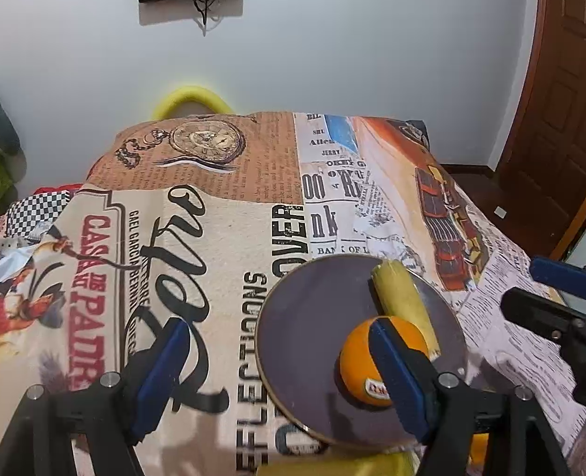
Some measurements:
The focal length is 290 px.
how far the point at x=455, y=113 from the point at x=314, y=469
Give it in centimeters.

approx 191.0 cm

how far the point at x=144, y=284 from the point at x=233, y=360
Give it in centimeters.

approx 11.5 cm

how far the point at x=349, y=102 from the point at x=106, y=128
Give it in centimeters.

approx 114.2 cm

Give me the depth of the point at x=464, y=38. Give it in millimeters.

About 1116 mm.

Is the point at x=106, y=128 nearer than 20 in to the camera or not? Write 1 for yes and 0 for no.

0

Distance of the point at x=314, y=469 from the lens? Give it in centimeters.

Depth: 14.0 cm.

